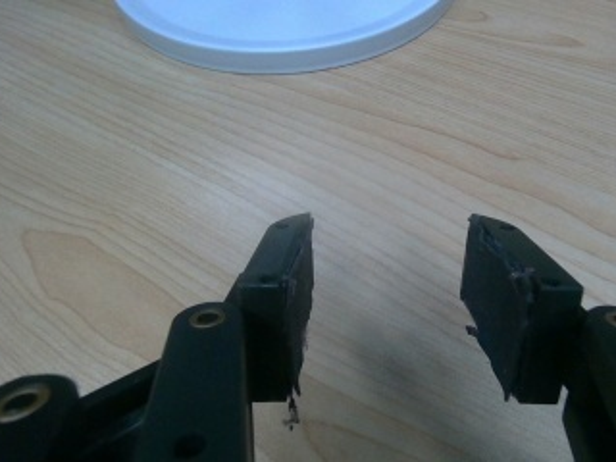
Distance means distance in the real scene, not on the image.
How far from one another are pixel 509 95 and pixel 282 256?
153 mm

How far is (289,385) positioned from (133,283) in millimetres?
89

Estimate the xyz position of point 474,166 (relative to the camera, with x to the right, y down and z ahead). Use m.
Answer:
(0.067, -0.026, 0.162)

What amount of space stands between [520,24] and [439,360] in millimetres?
186

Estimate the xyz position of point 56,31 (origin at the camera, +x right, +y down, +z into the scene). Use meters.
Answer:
(-0.135, -0.108, 0.239)

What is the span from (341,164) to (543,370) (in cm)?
11.4

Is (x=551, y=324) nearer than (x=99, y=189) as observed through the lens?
Yes

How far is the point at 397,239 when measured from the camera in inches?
5.81

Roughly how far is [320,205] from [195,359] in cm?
10.2

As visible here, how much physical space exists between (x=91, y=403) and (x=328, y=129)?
0.14 metres

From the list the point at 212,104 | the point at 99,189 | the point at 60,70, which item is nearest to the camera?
the point at 99,189

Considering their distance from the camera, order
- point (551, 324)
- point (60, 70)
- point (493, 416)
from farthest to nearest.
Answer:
point (60, 70) > point (493, 416) > point (551, 324)

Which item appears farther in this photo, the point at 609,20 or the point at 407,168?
the point at 609,20

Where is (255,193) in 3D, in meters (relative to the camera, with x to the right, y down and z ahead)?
(-0.020, -0.015, 0.165)

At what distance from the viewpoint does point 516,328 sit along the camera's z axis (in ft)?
0.24

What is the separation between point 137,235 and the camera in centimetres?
16.0

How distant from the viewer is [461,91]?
186mm

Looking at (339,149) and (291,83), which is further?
(291,83)

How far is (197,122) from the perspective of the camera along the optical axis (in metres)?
0.19

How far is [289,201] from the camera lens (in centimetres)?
16.2

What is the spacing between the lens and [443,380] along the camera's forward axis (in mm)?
120

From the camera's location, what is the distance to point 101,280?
151mm

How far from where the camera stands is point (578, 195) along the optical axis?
0.15 metres
